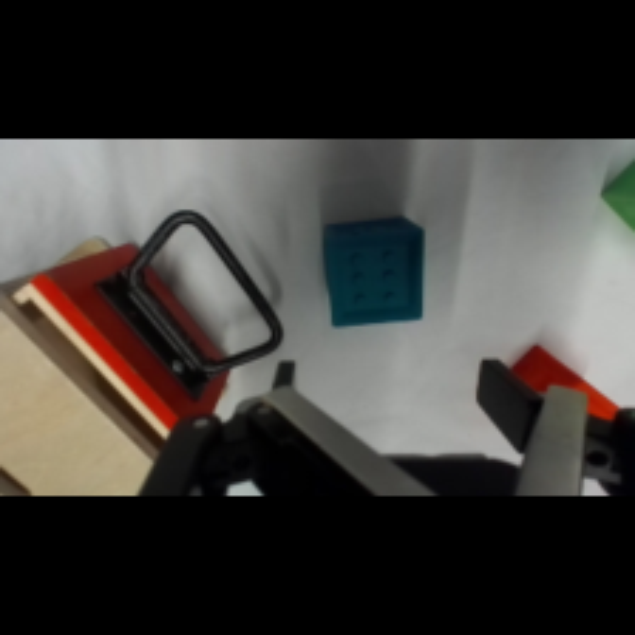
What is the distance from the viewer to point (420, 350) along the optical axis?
0.27 meters

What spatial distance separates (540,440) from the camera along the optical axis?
0.281ft

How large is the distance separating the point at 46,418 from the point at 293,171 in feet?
0.64

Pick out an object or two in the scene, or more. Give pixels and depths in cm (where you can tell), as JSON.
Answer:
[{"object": "black wire handle", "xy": [205, 290]}, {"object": "box", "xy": [63, 389], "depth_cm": 16.5}, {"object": "blue cube", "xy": [375, 270], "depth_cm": 20.1}]

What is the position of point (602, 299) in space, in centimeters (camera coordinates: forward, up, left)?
(25.3, 1.7, -21.0)

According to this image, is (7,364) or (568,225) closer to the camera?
(7,364)

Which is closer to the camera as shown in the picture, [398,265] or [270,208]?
[398,265]

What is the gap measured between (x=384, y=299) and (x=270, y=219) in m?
0.10

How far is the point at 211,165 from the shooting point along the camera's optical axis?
0.22 meters

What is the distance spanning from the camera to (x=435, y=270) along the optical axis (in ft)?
0.81

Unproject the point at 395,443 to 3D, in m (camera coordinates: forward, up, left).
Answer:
(0.304, -0.108, -0.068)

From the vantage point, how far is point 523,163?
221 mm

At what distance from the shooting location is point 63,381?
0.538 ft

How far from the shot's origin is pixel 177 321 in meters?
0.22

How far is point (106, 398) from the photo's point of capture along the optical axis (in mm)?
176

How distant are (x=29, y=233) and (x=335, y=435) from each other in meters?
0.27

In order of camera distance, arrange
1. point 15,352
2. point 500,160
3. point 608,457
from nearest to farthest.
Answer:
point 608,457
point 15,352
point 500,160
